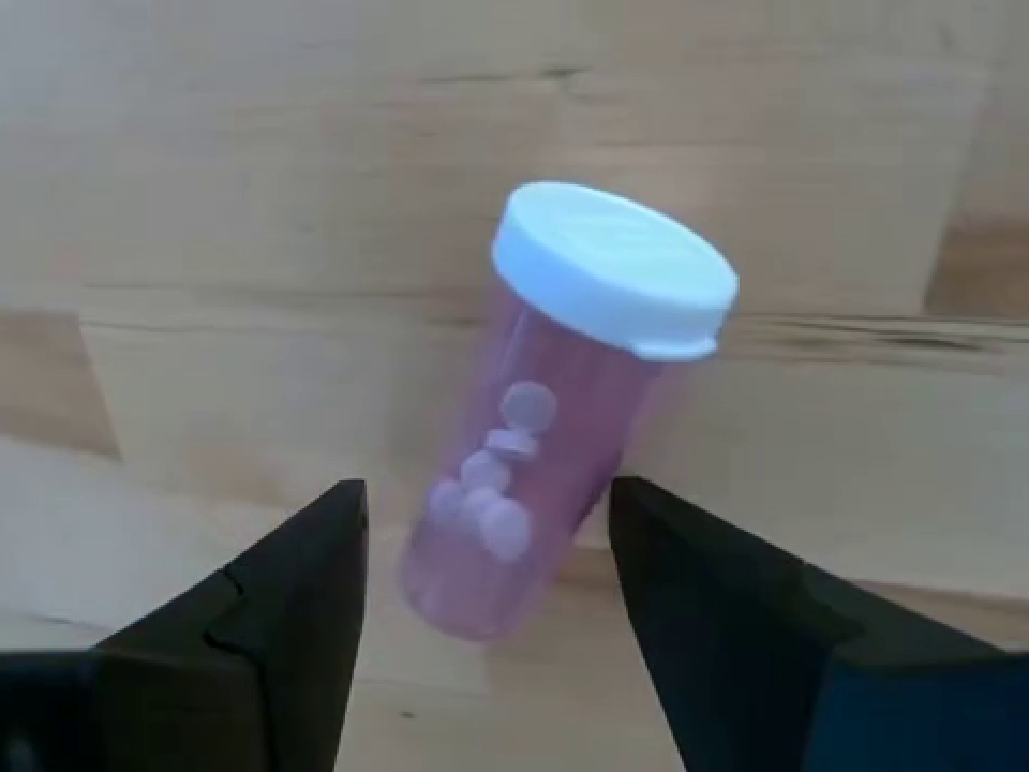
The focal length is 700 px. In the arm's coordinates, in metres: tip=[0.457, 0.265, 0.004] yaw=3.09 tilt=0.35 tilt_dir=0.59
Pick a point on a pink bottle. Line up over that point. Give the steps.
Pink bottle: pixel (541, 438)
Spot straight below the gripper: (502, 505)
Offset right in the image ~ 0.006 m
Offset up in the image ~ 0.022 m
Image right, in the arm's axes = (cos(yaw), sin(yaw)) = (cos(3.09), sin(3.09)) = (-0.999, 0.052)
Image up, in the arm's axes = (-sin(yaw), cos(yaw)) = (-0.052, -0.999)
Move = offset right * image right + offset up * image up = 0.006 * (-0.999, 0.052) + 0.022 * (-0.052, -0.999) = (-0.007, -0.022) m
Goal = tip + move = (0.457, 0.265) + (-0.007, -0.022) = (0.450, 0.243) m
Distance to move = sqrt((-0.007)**2 + (-0.022)**2) = 0.023 m
Lined up before the move (within 0.02 m)? 0.023 >= 0.02, so no
